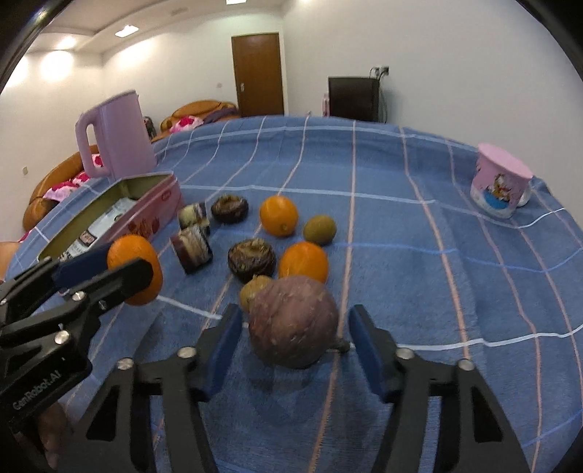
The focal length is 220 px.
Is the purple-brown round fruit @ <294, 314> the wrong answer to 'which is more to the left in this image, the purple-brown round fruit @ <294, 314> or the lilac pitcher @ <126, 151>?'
yes
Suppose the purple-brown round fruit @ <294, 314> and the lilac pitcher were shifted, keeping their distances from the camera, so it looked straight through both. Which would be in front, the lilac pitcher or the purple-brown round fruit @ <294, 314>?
the purple-brown round fruit
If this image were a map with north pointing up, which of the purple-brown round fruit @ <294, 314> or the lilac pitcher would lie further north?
the lilac pitcher
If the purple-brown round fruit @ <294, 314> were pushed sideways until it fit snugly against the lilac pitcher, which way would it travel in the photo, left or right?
left
